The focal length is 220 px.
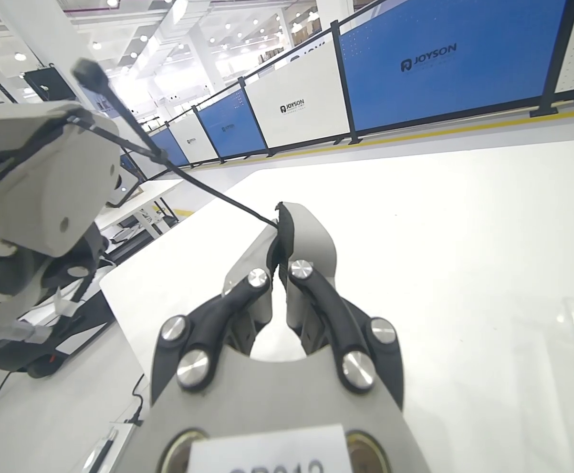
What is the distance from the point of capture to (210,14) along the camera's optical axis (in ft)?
13.191

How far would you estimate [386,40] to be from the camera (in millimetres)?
1306

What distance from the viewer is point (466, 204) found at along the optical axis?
0.950 feet

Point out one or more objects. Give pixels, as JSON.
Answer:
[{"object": "thin black plastic zip tie", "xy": [159, 157]}]

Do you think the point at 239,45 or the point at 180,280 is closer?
the point at 180,280

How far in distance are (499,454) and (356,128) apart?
213.9 centimetres

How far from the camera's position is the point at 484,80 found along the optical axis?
45.50 inches

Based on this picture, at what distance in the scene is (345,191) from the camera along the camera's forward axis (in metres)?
0.424

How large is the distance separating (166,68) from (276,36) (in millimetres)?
2584

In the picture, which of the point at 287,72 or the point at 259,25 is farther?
the point at 259,25

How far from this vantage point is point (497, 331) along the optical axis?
0.182 m

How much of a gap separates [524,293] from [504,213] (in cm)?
12.0

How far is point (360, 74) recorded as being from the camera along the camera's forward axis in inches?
60.71

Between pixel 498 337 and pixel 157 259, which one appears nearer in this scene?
pixel 498 337

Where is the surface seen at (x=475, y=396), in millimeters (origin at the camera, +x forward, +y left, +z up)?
(162, -139, -116)

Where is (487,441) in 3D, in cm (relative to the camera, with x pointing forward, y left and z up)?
(14.5, -13.1, -13.3)

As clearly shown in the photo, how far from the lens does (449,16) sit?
41.81 inches

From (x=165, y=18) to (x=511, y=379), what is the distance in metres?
6.139
